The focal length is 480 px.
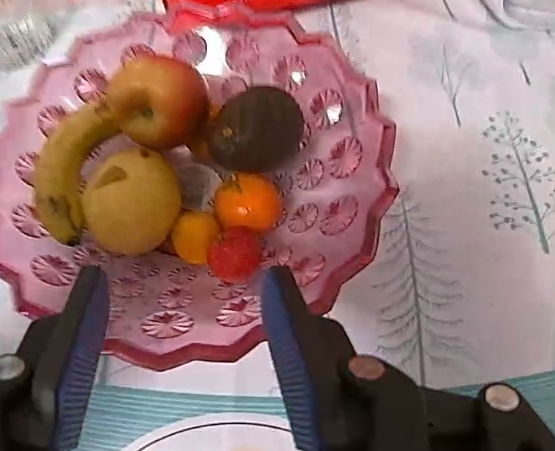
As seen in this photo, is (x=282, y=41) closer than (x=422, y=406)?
No

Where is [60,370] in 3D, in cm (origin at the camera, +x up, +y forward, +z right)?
(-2.8, 7.7, -3.8)

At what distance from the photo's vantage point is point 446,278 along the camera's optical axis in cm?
31.9

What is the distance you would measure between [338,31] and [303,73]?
0.394 ft

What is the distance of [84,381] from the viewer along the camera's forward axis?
8.7 centimetres

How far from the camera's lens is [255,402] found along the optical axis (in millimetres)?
285

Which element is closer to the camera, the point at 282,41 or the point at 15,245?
the point at 15,245

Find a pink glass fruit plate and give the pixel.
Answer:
(183,319)

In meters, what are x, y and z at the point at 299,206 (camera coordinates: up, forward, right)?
(0.013, 0.321, 0.015)

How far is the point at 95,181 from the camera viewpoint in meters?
0.291

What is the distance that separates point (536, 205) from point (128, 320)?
1.028ft

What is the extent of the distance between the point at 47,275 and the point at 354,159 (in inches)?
8.22

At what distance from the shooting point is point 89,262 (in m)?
0.296

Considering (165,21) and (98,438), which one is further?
(165,21)

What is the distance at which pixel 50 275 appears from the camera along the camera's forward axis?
10.49 inches

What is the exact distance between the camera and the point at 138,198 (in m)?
0.279

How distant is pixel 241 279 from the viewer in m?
0.287

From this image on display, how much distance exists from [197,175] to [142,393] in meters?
0.164
